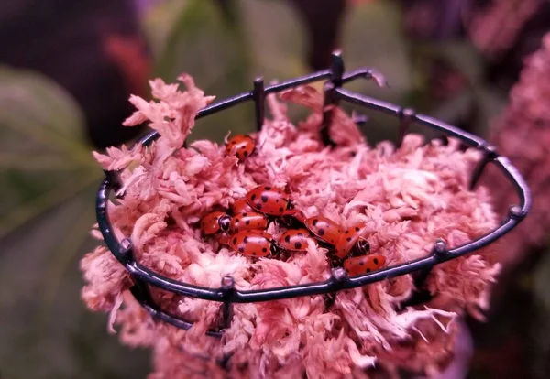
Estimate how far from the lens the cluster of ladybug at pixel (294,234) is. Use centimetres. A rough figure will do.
11 centimetres from the camera.

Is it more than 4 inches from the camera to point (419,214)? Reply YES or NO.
YES

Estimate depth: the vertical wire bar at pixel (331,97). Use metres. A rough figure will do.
Its depth is about 0.13 metres.

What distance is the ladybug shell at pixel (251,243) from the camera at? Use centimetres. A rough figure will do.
It's 11 centimetres away.

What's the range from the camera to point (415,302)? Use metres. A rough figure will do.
I'd estimate 0.12 metres.

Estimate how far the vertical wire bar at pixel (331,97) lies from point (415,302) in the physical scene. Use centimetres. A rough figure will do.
Around 4 centimetres.

